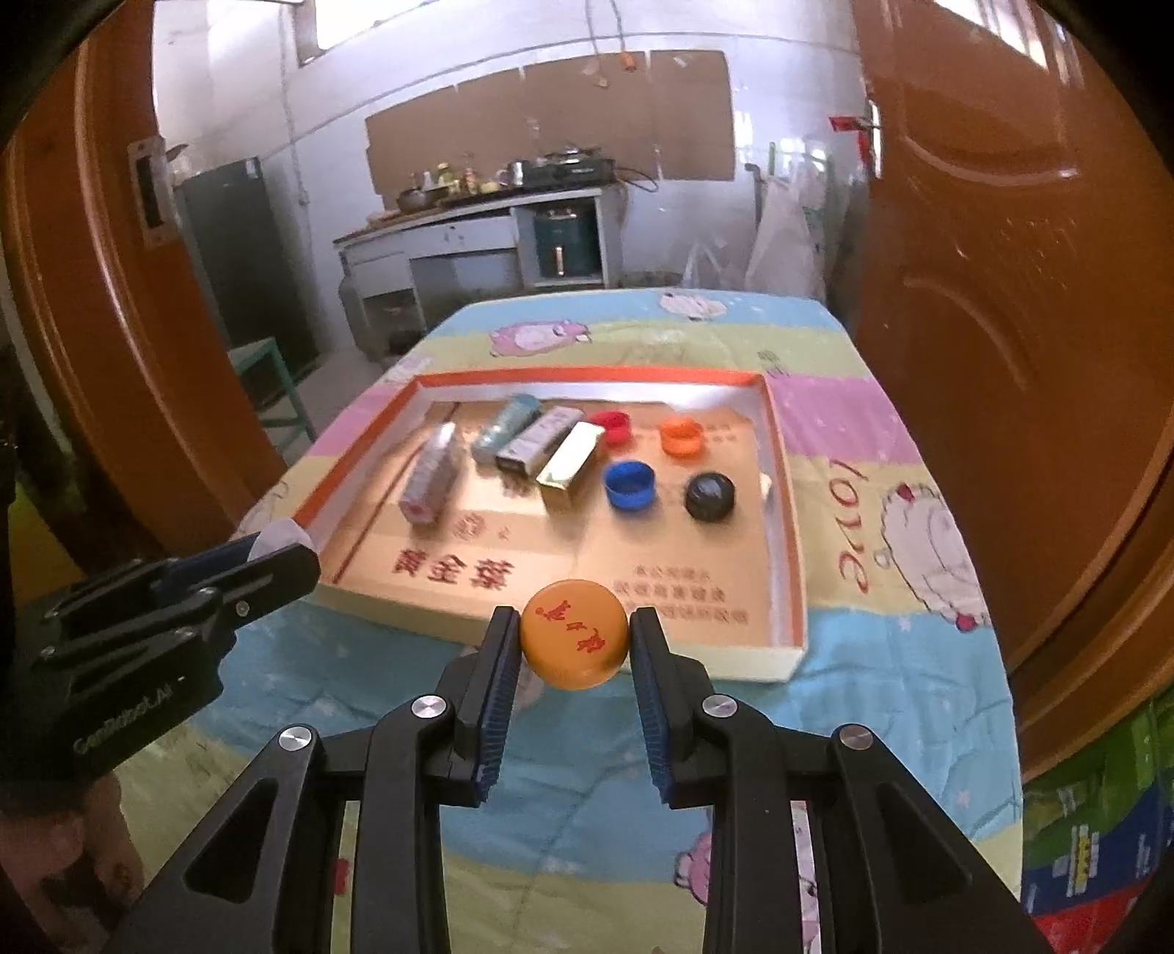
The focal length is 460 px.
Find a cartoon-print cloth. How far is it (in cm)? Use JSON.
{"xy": [572, 859], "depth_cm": 13.4}
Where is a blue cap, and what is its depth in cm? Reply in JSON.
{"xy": [629, 481], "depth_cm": 26.7}
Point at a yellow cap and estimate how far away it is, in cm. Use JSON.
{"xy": [572, 624], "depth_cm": 11.6}
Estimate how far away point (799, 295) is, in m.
1.18
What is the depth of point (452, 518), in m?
0.28
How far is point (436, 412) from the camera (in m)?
0.39
